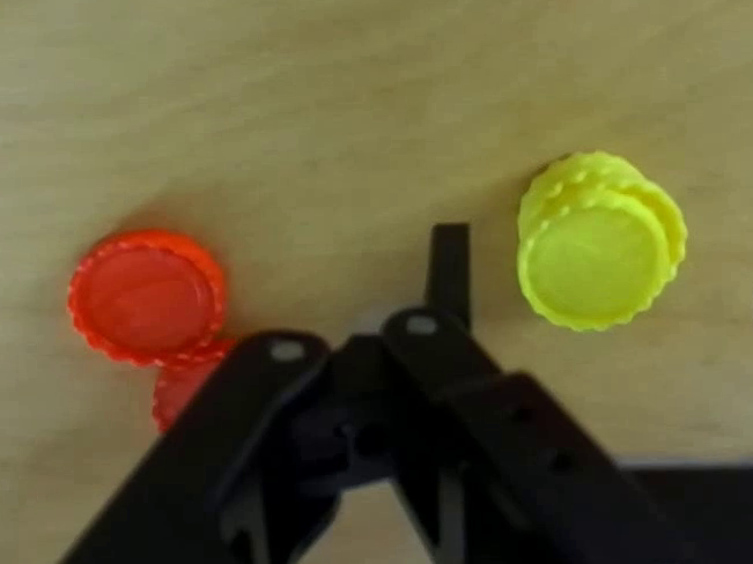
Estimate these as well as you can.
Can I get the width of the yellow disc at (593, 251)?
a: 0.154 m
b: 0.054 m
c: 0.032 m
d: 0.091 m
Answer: c
